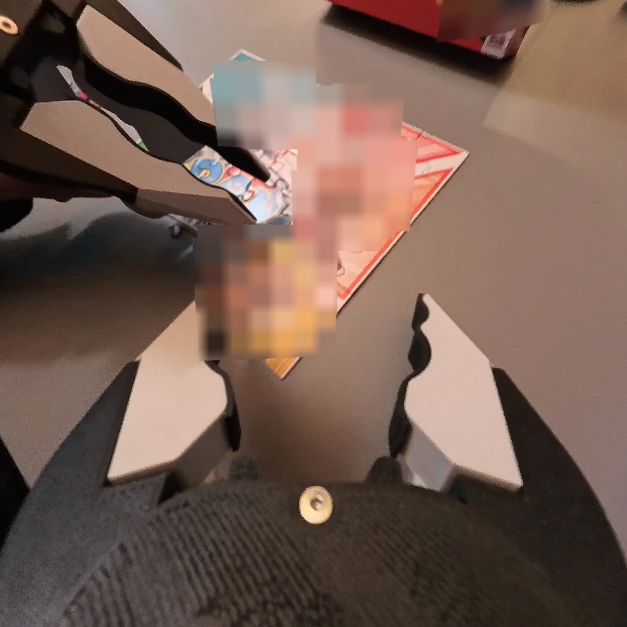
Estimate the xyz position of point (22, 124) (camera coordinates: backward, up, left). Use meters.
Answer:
(-0.109, 0.073, 0.112)

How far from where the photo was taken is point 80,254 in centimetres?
21.2

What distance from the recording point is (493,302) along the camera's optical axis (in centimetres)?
16.0

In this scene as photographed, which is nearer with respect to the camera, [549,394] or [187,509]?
[187,509]

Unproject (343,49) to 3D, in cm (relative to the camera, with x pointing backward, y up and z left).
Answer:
(-24.4, 23.2, -2.7)

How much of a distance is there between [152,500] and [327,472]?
0.358 feet

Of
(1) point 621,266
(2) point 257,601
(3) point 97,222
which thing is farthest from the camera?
(3) point 97,222

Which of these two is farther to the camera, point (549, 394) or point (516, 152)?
point (516, 152)

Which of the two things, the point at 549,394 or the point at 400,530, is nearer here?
the point at 400,530

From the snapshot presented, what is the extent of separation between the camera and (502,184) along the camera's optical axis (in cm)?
18.2

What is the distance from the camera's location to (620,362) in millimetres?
141

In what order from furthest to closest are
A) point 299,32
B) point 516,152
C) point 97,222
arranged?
point 299,32
point 97,222
point 516,152

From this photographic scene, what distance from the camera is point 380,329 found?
6.47 inches

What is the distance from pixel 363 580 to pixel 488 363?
0.225 feet

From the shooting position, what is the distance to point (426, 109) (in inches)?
8.30

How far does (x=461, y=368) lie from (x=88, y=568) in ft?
0.305

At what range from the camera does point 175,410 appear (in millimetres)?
72

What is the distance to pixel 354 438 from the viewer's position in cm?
14.8

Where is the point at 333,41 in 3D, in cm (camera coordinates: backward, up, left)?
(-25.0, 24.5, -1.8)

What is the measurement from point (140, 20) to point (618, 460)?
534 mm

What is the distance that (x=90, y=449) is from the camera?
6.3cm

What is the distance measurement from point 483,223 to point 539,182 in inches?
1.89

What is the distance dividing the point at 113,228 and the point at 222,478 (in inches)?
7.75
